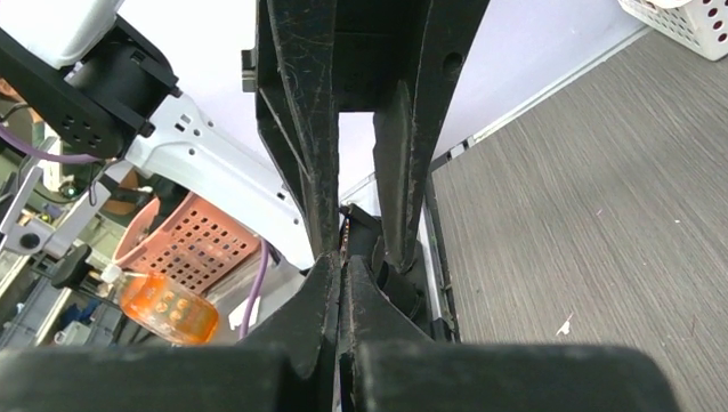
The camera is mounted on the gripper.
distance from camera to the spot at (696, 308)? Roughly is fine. 14 inches.
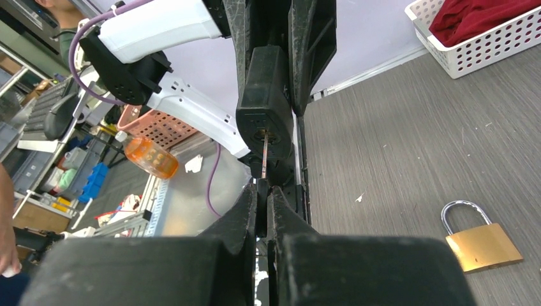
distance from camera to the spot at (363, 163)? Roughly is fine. 22 inches.
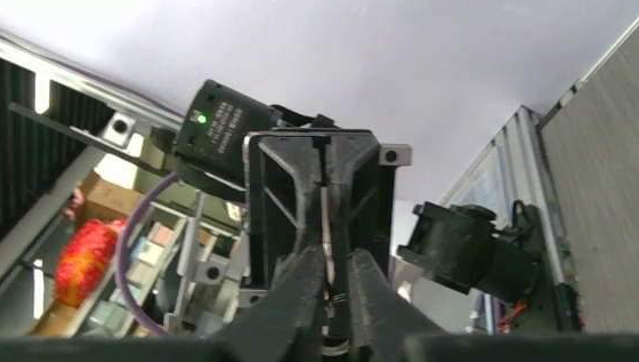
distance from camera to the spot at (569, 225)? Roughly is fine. 20 inches.
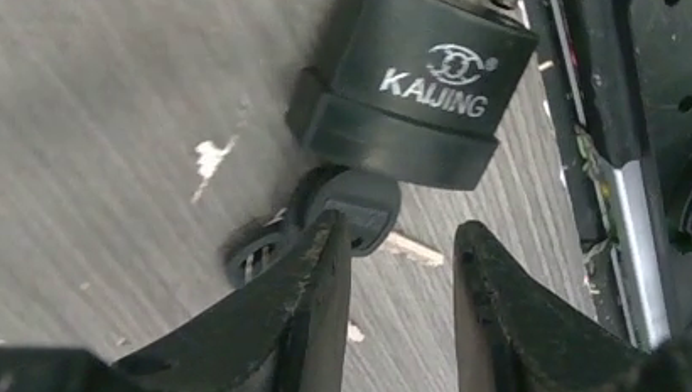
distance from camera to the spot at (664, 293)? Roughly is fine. 11 inches.
